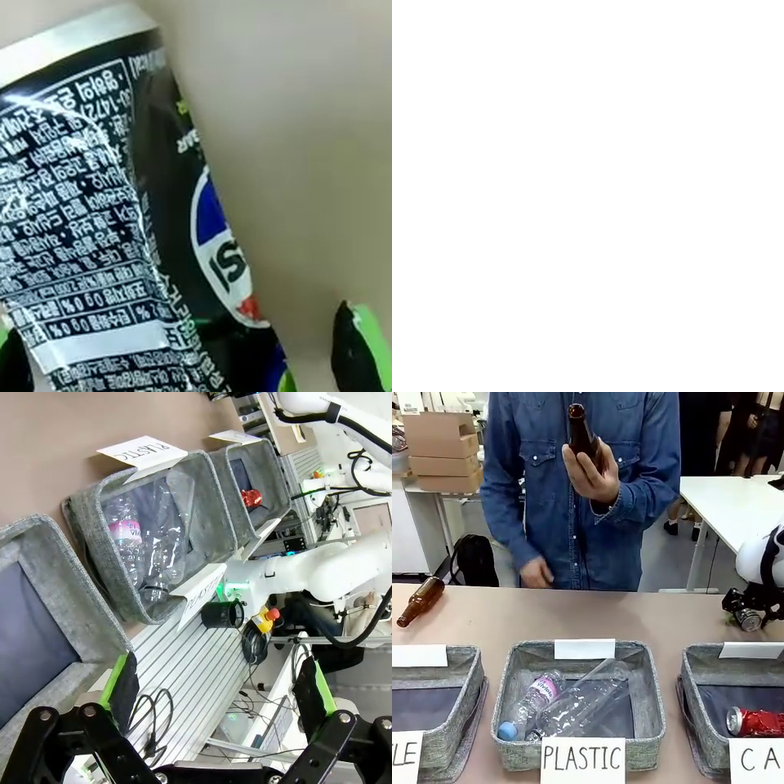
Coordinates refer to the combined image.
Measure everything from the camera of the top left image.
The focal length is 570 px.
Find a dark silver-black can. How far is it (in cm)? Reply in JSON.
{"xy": [102, 266], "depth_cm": 10.7}
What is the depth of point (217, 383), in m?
0.114
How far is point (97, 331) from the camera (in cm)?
11.1
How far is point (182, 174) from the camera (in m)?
0.113
